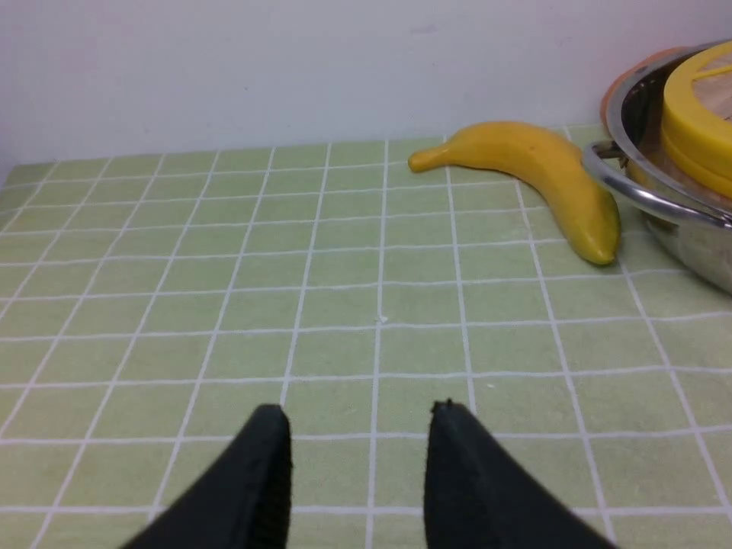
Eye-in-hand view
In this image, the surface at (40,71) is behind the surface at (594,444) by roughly 22 centimetres.
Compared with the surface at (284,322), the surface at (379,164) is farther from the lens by 15 centimetres.
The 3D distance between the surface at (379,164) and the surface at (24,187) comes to 29 centimetres.
